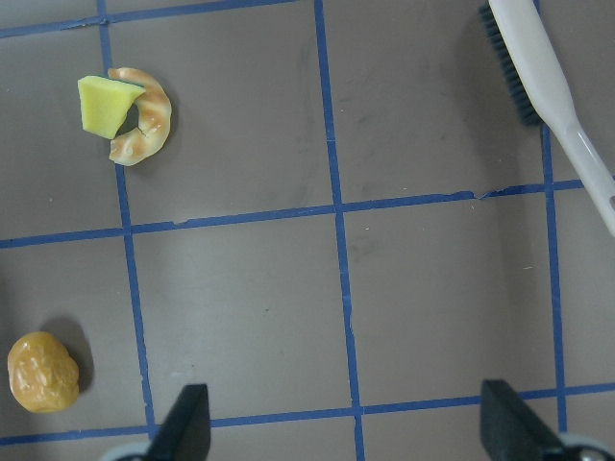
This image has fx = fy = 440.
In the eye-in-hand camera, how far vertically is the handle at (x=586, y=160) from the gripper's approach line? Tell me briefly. Looks like 101mm up.
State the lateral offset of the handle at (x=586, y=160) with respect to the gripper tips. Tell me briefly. Close to 261mm right.
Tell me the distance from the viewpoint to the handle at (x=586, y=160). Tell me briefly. That's 438mm.
